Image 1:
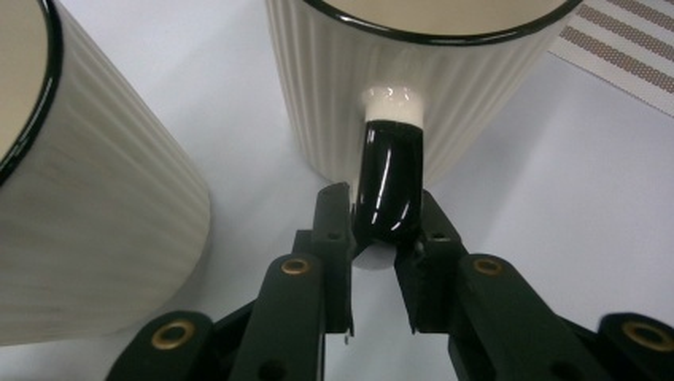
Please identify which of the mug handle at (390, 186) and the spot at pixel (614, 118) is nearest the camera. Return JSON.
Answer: {"result": "mug handle at (390, 186)"}
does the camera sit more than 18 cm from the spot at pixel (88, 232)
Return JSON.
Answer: {"result": false}
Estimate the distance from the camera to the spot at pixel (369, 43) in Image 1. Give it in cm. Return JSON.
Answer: {"result_cm": 7.1}
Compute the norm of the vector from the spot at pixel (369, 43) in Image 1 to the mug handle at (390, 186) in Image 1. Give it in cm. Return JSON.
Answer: {"result_cm": 3.0}
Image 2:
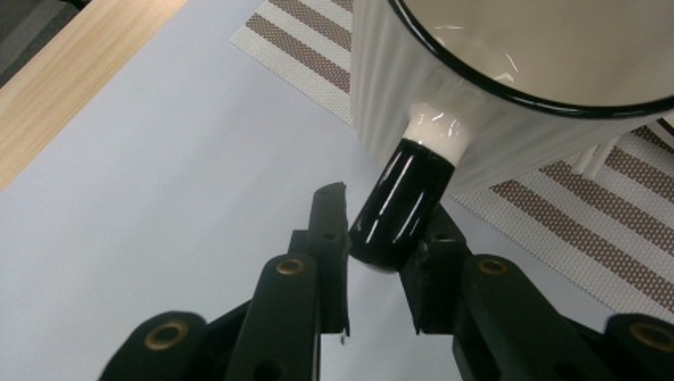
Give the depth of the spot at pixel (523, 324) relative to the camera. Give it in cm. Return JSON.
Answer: {"result_cm": 5.5}
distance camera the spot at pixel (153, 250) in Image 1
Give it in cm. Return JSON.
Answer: {"result_cm": 10.5}
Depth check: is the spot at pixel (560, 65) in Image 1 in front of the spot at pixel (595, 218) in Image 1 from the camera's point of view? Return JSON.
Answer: {"result": false}
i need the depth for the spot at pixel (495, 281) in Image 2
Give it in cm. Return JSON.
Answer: {"result_cm": 6.6}
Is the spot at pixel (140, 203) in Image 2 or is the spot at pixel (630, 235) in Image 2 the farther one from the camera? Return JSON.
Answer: {"result": "spot at pixel (140, 203) in Image 2"}
